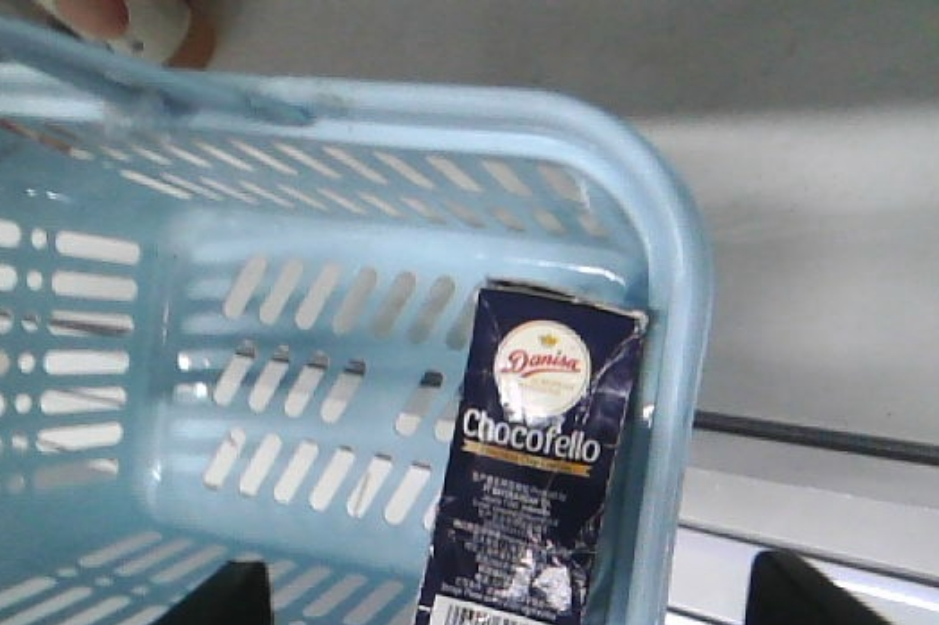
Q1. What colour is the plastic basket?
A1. Light blue

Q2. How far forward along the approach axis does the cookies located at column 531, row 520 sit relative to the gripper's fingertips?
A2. About 82 millimetres.

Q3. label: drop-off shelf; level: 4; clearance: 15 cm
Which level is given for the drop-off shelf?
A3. Level 4

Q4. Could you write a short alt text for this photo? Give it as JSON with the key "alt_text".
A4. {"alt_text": "A dark Danisa Chocofello box standing in the corner of a light blue plastic basket with slotted sides."}

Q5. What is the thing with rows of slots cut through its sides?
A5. A plastic basket

